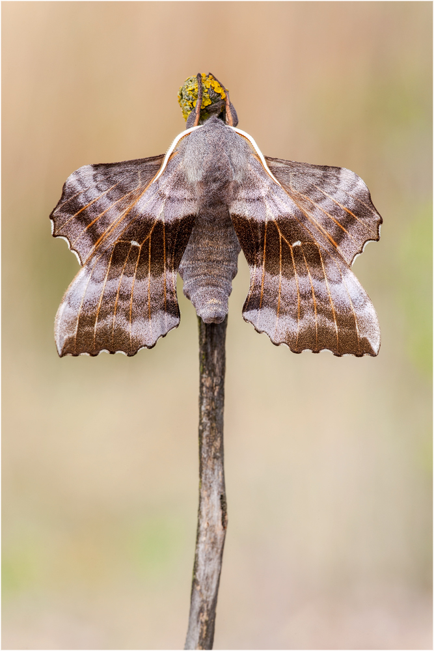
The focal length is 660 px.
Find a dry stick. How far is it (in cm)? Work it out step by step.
Position in the image: (210, 485)
Endpoints: (202, 646), (215, 323)
Apparent span = sqrt((215 - 202)^2 + (646 - 323)^2) = 323 px
True span ≈ 6.8 cm
Depth = focal length * true span / apparent span = 660 * 6.8 / 323 = 13.9 cm
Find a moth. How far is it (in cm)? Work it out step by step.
Position in the image: (211, 237)
Endpoints: (53, 232), (375, 240)
Apparent span = sqrt((375 - 53)^2 + (240 - 232)^2) = 322 px
True span ≈ 6.5 cm
Depth = focal length * true span / apparent span = 660 * 6.5 / 322 = 13.3 cm
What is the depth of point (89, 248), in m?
0.131
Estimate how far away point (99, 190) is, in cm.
13.3
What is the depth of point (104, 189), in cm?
13.3
